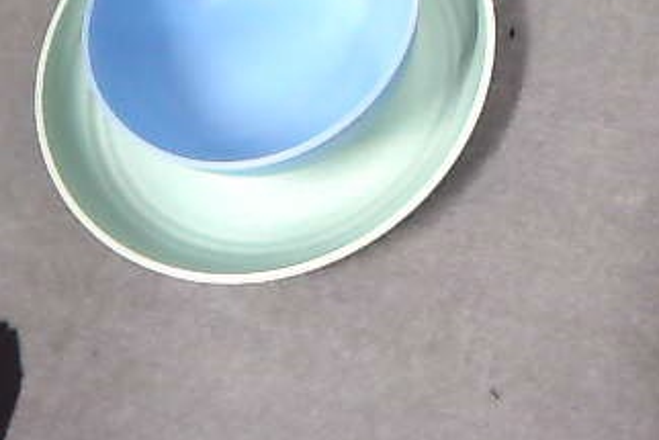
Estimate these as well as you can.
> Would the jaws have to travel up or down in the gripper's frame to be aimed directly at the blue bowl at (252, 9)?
down
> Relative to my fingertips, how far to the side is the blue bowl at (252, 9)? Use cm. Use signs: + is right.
-4.8
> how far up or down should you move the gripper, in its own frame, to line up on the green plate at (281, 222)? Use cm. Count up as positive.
-9.9
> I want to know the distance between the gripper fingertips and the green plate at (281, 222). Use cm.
25.4
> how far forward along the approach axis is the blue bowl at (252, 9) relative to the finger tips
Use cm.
30.8
